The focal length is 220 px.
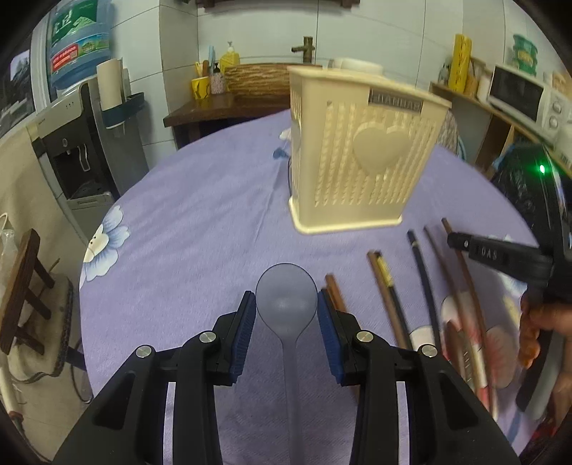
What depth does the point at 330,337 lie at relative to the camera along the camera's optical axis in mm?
84

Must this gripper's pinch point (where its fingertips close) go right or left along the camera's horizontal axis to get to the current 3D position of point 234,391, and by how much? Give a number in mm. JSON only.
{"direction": "left", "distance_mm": 36}

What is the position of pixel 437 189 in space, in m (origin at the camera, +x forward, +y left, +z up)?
(0.300, -0.253, 0.085)

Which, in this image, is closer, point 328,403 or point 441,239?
point 328,403

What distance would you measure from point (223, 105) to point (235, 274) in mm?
701

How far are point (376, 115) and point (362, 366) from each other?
0.160m

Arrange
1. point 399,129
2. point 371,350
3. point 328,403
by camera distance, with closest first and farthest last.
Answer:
point 371,350
point 328,403
point 399,129

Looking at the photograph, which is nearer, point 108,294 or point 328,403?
point 328,403

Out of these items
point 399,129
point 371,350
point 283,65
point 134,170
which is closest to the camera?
point 371,350

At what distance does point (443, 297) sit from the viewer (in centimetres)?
17.4

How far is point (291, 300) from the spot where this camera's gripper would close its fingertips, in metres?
0.005

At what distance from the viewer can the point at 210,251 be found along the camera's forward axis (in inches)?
8.13

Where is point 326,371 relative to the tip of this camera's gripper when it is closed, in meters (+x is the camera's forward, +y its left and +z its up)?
(0.006, -0.029, -0.060)

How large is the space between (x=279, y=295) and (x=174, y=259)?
128mm

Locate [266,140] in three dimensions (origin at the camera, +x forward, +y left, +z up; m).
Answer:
(0.376, 0.038, 0.184)

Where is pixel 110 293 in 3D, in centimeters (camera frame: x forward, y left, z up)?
(16.6, 18.0, -5.4)

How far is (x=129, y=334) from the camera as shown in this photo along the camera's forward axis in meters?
0.142

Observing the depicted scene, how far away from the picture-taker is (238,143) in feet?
1.210

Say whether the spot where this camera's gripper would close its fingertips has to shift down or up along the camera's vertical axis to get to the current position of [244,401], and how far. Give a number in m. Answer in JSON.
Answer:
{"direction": "down", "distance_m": 0.076}

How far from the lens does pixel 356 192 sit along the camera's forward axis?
0.197 m

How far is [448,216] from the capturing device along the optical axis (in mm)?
257

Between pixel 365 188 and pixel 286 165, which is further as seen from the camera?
pixel 286 165

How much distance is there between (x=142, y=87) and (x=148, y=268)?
0.812 metres

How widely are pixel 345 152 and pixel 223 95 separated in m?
0.899

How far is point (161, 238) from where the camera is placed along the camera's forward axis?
0.215 metres

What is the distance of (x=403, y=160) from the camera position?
171mm

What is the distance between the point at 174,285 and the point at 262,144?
0.287 m
